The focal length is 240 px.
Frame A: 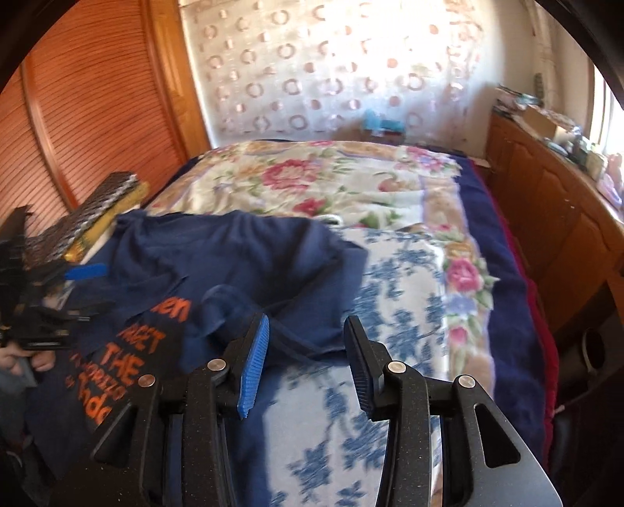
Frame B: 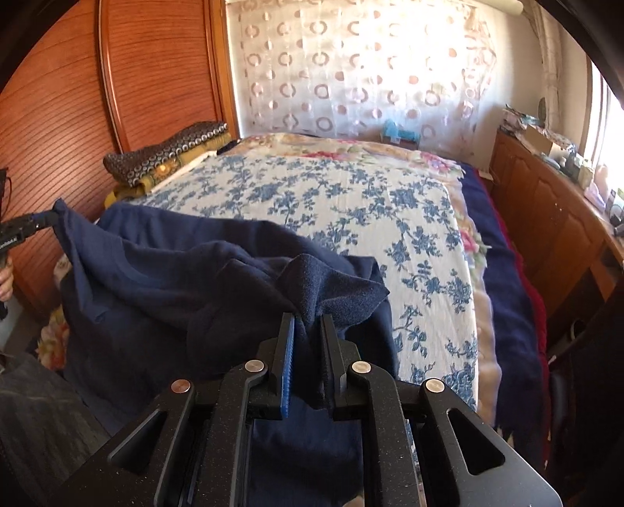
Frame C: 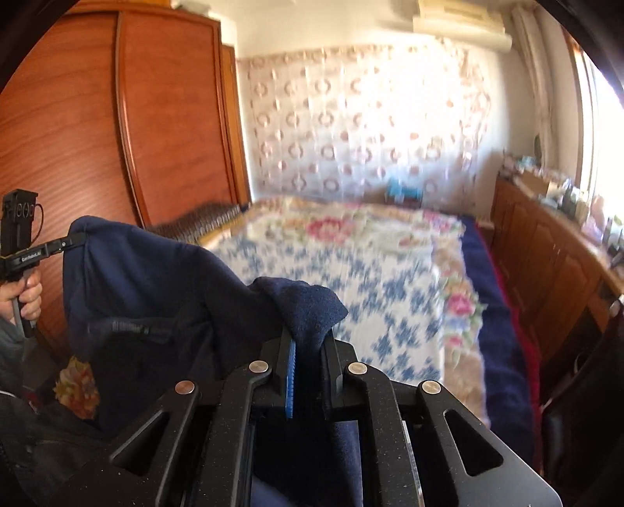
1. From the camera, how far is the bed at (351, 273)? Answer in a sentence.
In this image, the depth of the bed at (351, 273) is roughly 47.6 centimetres.
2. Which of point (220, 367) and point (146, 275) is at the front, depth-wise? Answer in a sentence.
Of point (220, 367) and point (146, 275), the shallower in depth is point (220, 367).
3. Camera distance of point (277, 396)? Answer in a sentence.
Measured from the camera, point (277, 396) is 6.6 centimetres away.
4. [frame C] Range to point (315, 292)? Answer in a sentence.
The distance between the lens and point (315, 292) is 11.5 centimetres.
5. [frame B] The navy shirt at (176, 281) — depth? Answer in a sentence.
The scene depth at the navy shirt at (176, 281) is 18.9 centimetres.
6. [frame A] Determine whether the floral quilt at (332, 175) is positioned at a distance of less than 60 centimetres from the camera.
no
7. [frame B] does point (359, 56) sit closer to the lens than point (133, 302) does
no
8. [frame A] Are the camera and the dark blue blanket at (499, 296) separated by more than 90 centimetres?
no
